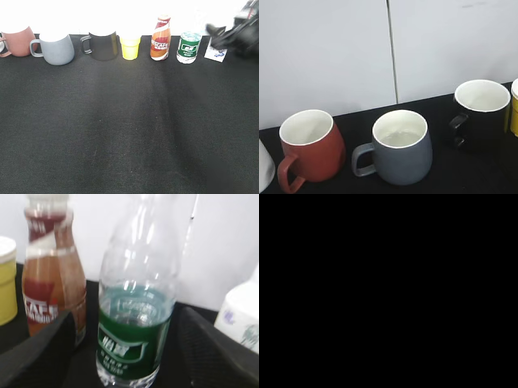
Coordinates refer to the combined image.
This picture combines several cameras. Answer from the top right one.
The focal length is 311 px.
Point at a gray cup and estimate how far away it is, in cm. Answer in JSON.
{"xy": [401, 153], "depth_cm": 41.8}
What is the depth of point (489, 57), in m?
0.60
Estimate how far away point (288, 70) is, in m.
0.54
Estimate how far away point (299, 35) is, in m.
0.50
